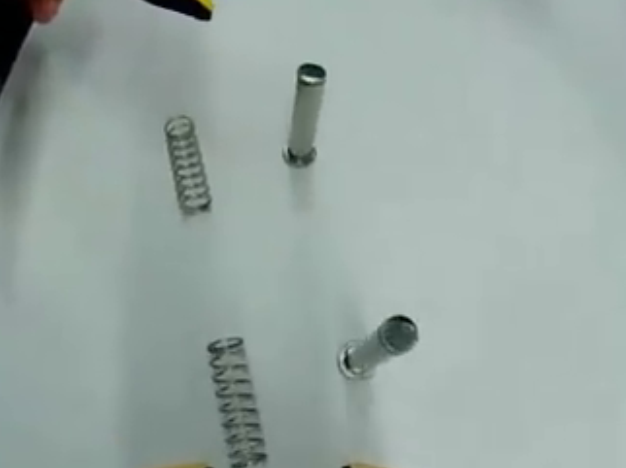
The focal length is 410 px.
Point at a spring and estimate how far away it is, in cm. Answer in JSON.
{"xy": [228, 354], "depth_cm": 17.0}
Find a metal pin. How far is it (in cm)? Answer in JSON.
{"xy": [310, 82], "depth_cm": 14.5}
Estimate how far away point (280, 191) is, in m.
0.195
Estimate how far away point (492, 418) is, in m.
0.160
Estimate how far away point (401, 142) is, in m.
0.207
